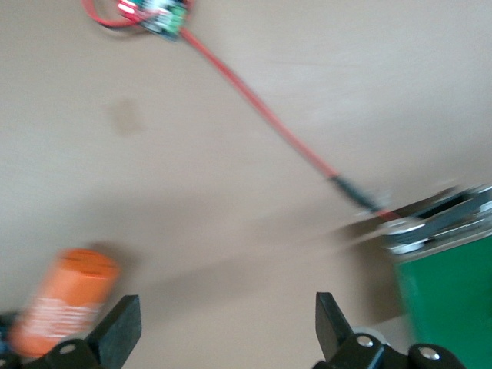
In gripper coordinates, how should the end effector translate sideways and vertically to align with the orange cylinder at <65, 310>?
Left by 5.6 in, down by 1.8 in.

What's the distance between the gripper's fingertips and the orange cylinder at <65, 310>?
6.6 in.

